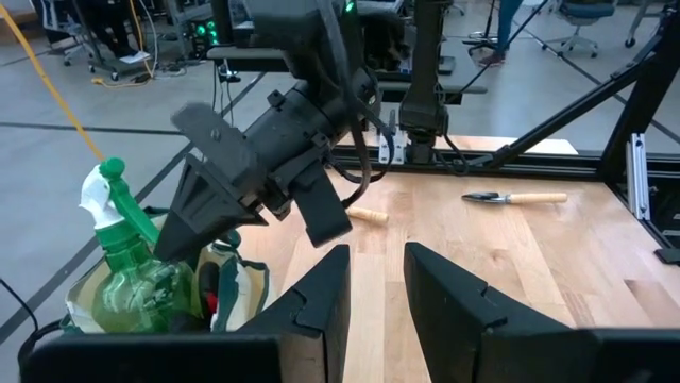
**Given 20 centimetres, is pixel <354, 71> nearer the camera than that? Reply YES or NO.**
NO

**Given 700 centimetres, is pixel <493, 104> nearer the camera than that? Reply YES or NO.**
YES

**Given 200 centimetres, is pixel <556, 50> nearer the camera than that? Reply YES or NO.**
NO

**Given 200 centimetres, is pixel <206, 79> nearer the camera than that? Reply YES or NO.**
NO

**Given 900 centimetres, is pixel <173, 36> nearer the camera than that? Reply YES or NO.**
YES

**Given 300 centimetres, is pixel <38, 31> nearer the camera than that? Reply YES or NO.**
NO

